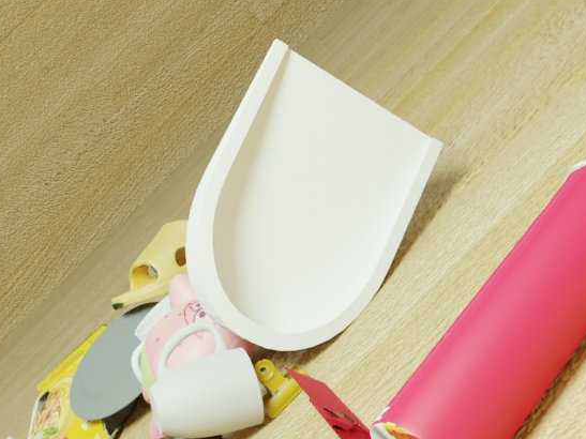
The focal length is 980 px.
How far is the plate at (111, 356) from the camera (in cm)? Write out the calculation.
Endpoints: (155, 304), (81, 419)
Real span: about 17.0 cm
Span in the image = sqrt((155 - 81)^2 + (419 - 304)^2) = 137 px
Distance from the camera = focal length * real span / span in the image = 980 * 17.0 / 137 = 121.6 cm
